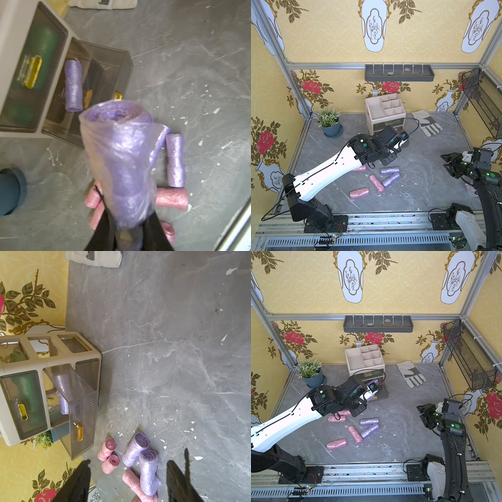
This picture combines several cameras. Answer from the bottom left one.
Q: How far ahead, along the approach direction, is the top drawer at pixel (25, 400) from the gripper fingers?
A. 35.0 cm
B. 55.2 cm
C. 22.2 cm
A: C. 22.2 cm
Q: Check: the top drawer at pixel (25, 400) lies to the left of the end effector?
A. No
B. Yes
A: B. Yes
